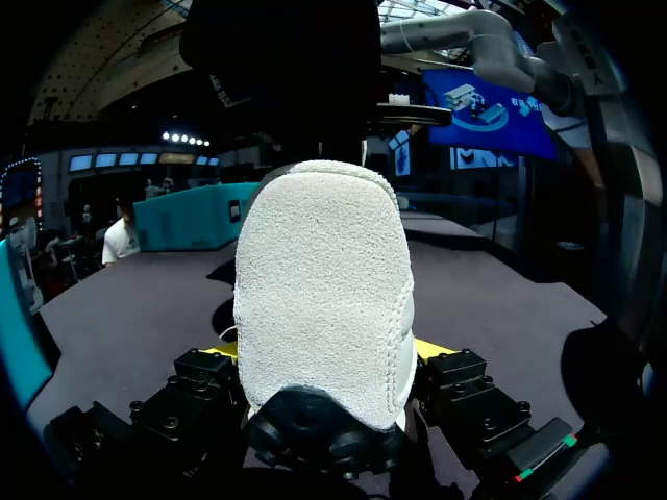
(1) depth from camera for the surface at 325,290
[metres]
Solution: 0.065m
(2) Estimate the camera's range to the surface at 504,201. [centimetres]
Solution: 150.8cm
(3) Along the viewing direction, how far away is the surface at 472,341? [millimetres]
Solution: 148mm
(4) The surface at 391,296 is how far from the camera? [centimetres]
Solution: 6.5cm
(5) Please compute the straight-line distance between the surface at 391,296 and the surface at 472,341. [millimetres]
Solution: 144mm
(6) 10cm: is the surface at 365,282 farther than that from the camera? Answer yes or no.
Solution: No
